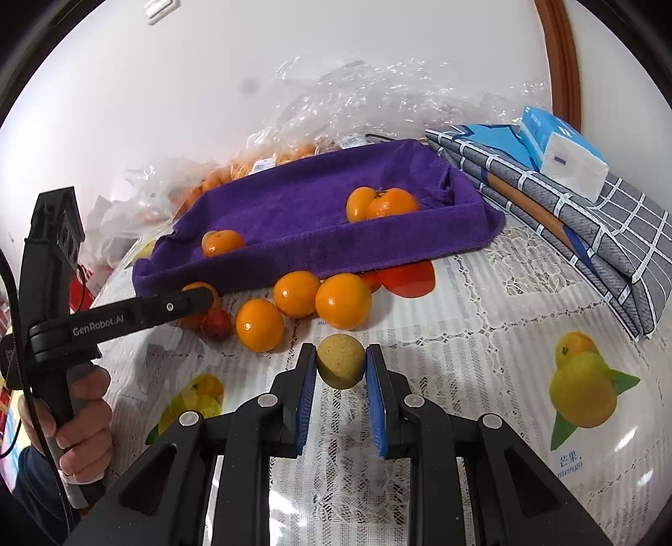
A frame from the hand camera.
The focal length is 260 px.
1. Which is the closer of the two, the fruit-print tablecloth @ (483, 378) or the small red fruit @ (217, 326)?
The fruit-print tablecloth
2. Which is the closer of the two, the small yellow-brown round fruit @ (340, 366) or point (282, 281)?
The small yellow-brown round fruit @ (340, 366)
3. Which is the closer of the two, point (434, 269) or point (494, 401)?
Point (494, 401)
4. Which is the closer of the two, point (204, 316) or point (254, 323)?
Point (254, 323)
